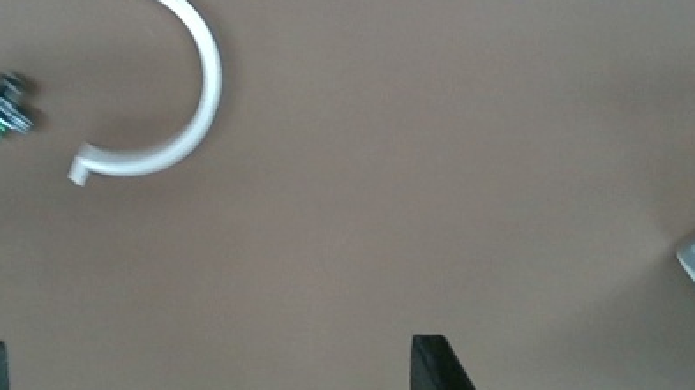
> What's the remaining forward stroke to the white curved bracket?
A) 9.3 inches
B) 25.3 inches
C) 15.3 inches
C
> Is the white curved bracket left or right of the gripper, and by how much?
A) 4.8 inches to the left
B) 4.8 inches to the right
A
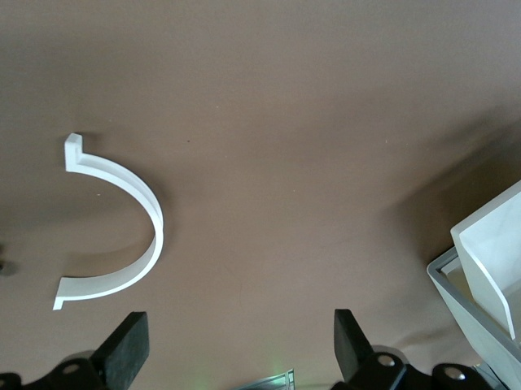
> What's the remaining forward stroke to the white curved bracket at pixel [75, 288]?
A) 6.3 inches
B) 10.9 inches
A
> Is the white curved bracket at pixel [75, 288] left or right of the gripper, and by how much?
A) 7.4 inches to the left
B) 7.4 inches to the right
A
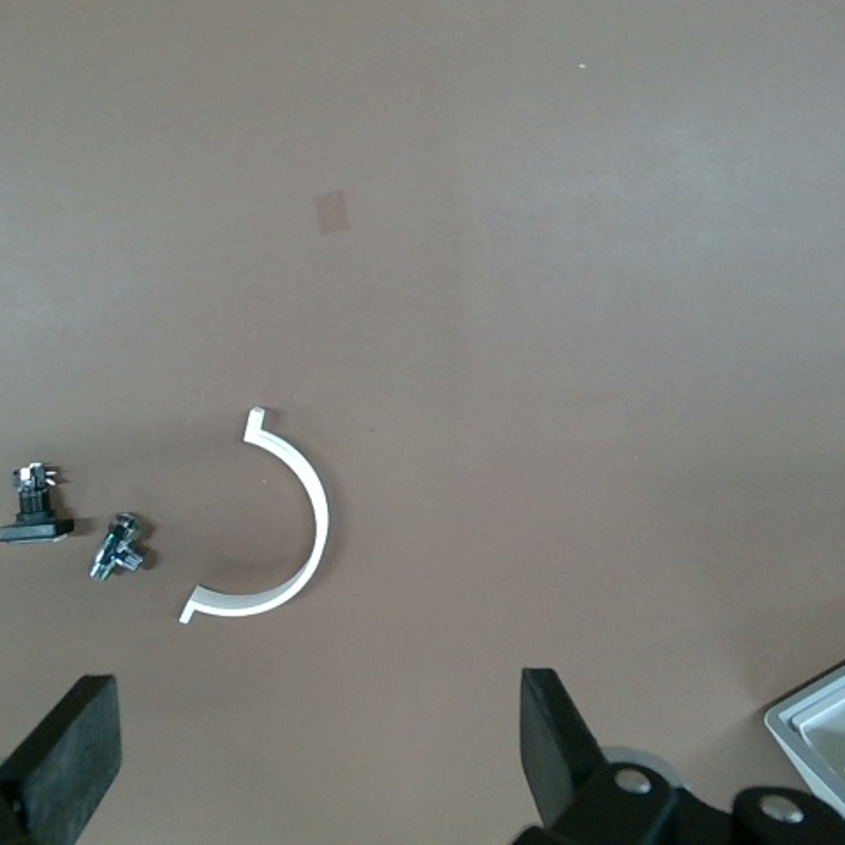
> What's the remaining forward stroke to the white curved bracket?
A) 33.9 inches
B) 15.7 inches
B
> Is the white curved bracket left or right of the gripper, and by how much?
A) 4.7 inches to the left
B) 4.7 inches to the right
A
